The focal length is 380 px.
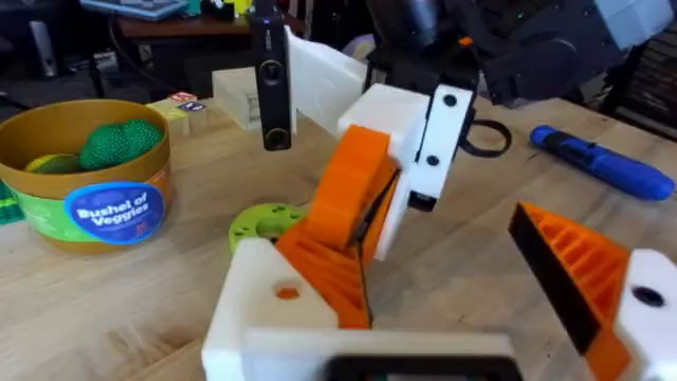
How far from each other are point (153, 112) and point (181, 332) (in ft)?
0.719

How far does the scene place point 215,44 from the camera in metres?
1.588

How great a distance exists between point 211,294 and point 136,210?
0.102 m

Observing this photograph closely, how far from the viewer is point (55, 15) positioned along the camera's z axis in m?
2.470

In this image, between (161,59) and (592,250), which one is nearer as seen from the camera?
(592,250)

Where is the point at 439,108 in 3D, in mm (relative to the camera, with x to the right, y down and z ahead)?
(53, -44, 196)

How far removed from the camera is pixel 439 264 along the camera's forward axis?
415 mm

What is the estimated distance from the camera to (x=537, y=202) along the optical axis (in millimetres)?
537

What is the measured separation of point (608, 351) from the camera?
10.3 centimetres

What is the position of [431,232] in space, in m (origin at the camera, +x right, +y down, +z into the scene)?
(0.113, 0.045, 0.456)

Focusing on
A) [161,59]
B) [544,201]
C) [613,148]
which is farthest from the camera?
[161,59]

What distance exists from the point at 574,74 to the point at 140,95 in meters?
2.460

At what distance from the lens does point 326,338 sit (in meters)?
0.087

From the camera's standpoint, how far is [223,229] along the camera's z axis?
0.419 meters

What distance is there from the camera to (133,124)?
0.352m

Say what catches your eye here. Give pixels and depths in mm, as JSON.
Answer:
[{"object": "lime-green disc", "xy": [264, 224], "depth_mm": 413}]

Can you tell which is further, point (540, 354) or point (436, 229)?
point (436, 229)

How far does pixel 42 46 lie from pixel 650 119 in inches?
132.54
